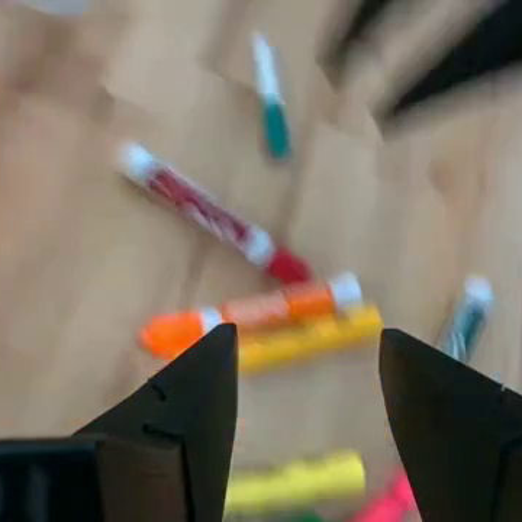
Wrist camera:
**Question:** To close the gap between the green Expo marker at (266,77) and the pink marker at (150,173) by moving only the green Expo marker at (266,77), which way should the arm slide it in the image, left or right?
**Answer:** Left

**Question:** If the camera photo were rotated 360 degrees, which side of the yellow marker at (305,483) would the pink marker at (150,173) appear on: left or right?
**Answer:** Left

